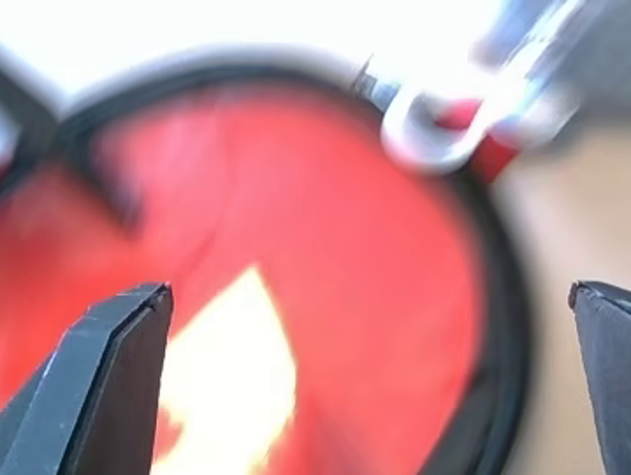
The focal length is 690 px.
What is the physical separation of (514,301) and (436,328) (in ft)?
0.07

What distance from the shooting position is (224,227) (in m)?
0.21

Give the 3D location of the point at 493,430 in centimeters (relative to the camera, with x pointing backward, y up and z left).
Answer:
(-16.7, -4.7, -4.3)

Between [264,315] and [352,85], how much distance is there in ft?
0.26

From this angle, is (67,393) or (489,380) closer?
(67,393)

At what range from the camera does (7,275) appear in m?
0.21

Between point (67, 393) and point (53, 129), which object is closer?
point (67, 393)

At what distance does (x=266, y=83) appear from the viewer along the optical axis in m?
0.23

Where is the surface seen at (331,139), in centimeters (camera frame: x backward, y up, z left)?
(-21.5, 3.0, -0.5)

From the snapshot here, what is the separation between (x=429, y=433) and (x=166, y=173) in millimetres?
115

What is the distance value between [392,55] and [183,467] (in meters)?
0.14

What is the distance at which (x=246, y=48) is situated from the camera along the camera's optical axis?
0.24m

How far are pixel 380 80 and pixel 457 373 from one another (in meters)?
0.10

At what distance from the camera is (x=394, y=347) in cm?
18.3

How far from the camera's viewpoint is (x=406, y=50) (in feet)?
0.73

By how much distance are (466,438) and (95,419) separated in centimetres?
11.1

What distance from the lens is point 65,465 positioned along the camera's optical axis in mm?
73

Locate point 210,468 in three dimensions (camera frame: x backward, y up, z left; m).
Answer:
(-0.178, -0.060, 0.027)

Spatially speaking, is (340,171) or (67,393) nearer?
(67,393)

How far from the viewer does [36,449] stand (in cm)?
7.5

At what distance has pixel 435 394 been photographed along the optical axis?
175mm
